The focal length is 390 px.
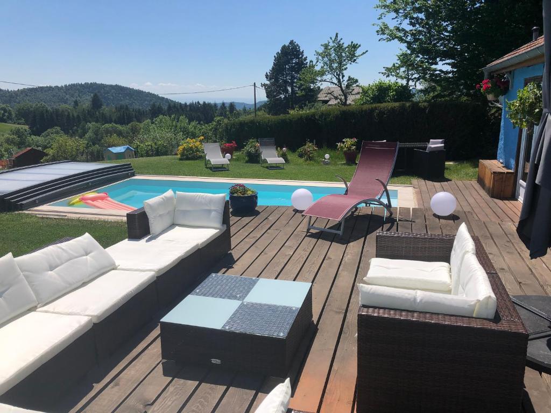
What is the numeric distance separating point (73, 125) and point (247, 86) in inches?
2346

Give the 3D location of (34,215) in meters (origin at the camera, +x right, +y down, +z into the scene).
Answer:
(-4.72, 0.18, 7.59)

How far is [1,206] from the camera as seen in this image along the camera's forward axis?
26.9 ft

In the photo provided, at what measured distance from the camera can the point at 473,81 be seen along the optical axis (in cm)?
1584

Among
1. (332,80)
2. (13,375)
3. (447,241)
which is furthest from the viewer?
(332,80)

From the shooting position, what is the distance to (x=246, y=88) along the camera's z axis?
1394 inches

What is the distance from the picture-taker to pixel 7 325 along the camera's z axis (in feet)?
8.27

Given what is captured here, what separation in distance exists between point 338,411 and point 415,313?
0.76 metres

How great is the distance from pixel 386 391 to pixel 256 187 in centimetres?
918

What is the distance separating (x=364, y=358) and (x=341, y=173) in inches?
407

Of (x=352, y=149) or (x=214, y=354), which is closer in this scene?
(x=214, y=354)

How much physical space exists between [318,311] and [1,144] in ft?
240

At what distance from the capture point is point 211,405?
232 centimetres

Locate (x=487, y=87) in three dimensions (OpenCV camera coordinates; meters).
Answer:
(4.78, -2.68, 8.73)

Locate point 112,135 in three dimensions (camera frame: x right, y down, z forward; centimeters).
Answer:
(-2764, -1211, 6569)

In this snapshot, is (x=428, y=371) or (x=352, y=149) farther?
(x=352, y=149)

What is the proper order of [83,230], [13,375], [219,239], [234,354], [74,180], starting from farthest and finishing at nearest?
[74,180]
[83,230]
[219,239]
[234,354]
[13,375]

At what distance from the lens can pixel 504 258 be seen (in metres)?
4.49

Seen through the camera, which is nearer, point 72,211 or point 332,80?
point 72,211

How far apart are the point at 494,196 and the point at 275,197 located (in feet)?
17.2

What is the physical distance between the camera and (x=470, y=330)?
1.95 m

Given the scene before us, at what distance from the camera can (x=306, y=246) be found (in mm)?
5102

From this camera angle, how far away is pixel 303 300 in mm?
2994
